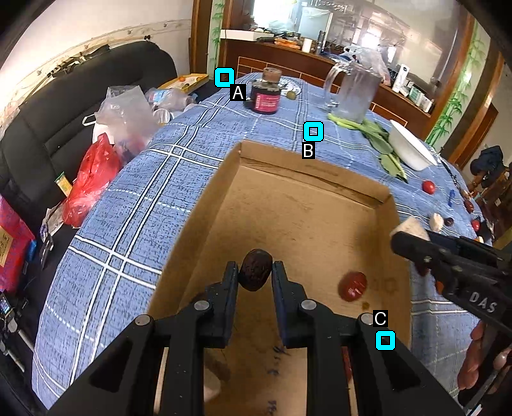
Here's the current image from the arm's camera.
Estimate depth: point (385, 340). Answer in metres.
About 0.048 m
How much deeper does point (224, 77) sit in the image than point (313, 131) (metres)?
About 0.686 m
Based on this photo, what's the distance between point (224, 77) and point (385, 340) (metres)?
About 1.352 m
